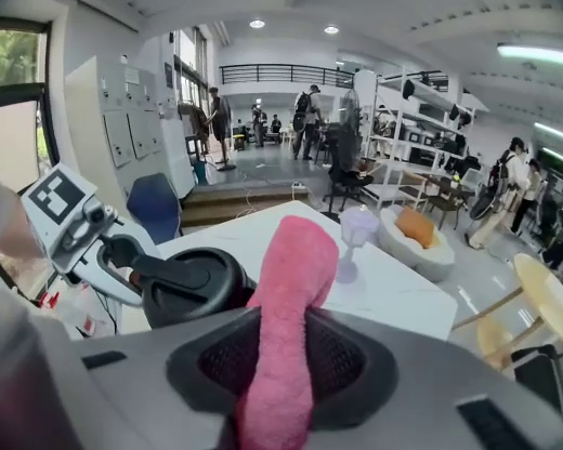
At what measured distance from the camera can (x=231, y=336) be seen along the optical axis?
0.068m

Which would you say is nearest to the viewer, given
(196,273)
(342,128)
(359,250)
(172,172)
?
(196,273)

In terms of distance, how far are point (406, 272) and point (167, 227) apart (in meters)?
1.524

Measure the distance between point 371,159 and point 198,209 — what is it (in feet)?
8.503

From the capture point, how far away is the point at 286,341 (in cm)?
8.6

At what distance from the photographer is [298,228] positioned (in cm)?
12.4

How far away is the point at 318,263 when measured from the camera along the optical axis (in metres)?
0.114

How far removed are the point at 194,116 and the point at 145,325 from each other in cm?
385.1

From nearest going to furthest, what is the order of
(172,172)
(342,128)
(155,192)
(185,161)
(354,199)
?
(155,192)
(342,128)
(172,172)
(185,161)
(354,199)

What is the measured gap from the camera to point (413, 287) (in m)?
0.340

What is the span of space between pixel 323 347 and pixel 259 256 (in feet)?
1.287

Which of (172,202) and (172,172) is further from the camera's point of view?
(172,172)

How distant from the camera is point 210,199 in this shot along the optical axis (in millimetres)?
2116

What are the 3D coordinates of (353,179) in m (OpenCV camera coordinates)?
(0.976, -0.627, 2.065)

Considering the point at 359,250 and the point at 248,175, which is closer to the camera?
the point at 359,250

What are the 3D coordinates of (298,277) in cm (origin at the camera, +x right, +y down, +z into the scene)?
(1.1, 3.5, 10.5)

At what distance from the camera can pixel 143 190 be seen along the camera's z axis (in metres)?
1.091

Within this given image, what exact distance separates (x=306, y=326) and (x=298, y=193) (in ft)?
7.342

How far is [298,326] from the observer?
91mm

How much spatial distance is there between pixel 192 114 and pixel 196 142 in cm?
67.9

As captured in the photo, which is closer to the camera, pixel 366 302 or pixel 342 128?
pixel 366 302

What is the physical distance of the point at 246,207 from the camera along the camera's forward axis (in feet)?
7.043

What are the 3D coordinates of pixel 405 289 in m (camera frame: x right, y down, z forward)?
(0.316, 0.164, 0.340)
